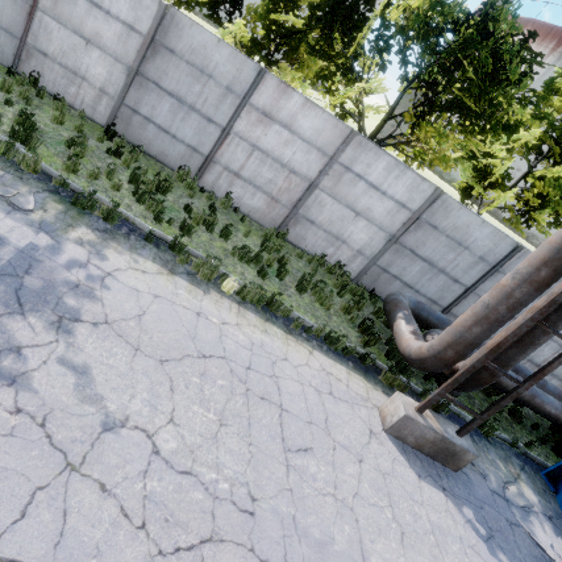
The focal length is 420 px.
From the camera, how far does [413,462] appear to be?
8614 mm

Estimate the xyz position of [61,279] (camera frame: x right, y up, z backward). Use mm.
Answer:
(-3403, 29, -6162)

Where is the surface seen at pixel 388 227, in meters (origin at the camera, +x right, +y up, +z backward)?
(3.06, 1.66, -12.66)

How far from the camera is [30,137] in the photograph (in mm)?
7886

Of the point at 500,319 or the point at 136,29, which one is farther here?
the point at 136,29

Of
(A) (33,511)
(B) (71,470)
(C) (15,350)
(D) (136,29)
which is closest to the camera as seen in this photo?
(A) (33,511)

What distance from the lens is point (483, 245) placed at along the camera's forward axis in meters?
12.9

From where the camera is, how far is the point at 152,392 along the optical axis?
584cm

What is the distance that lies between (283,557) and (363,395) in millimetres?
4194

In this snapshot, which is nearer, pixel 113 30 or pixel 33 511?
pixel 33 511

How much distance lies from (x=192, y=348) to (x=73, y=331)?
1.97 meters

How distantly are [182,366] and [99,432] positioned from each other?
1748 millimetres

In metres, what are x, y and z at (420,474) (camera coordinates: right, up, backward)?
(2.41, -3.38, -8.47)

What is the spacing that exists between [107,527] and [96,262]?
158 inches

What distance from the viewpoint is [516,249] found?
12847mm

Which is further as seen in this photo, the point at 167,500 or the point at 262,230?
the point at 262,230

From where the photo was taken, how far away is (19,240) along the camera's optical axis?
20.2 feet

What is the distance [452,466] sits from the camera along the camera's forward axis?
9150mm

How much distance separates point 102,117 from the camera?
10.8 metres

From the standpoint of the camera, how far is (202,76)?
10299 millimetres

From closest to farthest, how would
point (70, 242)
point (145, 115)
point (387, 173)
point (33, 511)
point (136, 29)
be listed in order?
1. point (33, 511)
2. point (70, 242)
3. point (136, 29)
4. point (145, 115)
5. point (387, 173)

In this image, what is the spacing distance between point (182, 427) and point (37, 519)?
2.04 meters

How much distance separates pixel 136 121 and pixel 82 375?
8.05 meters
